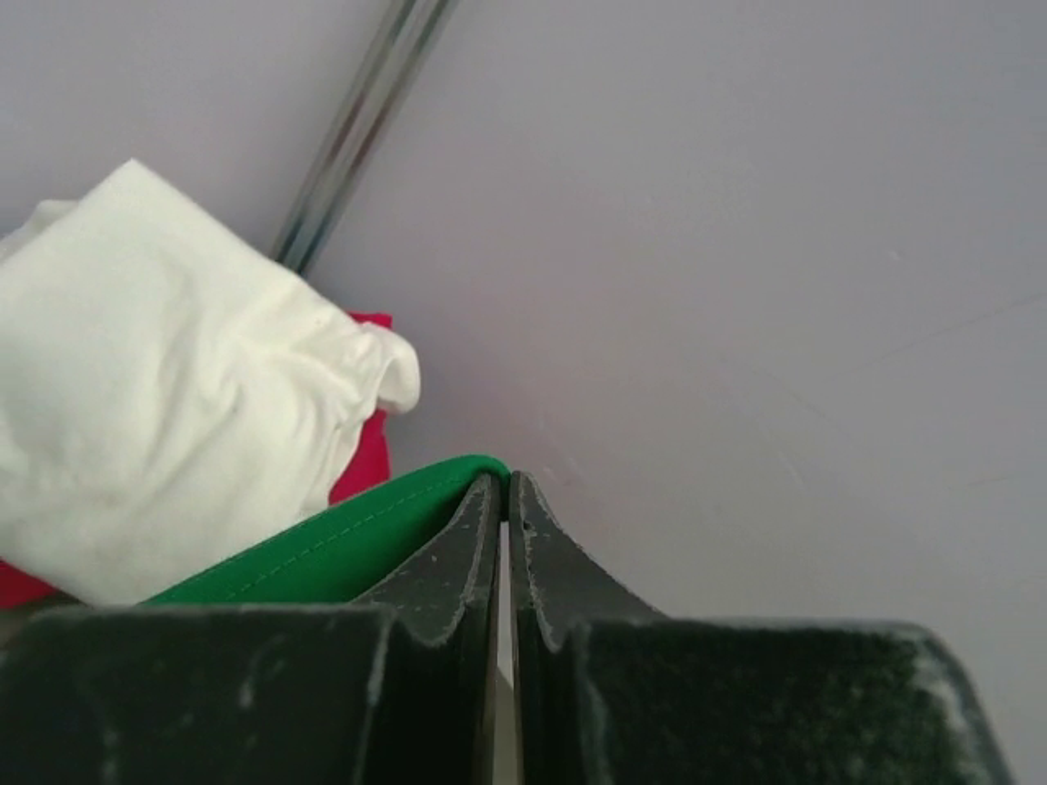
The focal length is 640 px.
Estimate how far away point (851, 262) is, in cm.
36.8
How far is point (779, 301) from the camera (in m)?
0.393
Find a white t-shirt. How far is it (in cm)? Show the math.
Pixel: (164, 409)
Edge pixels: (39, 576), (256, 250)
Span in pixels = √((256 − 39)² + (576 − 250)²) = 392 px
Actual span ≈ 19.9 cm
Depth = focal length × actual span ÷ span in pixels = 640 × 19.9 ÷ 392 = 32.5 cm
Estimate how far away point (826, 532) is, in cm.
39.6
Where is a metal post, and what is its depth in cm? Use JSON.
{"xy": [368, 113], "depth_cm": 54.3}
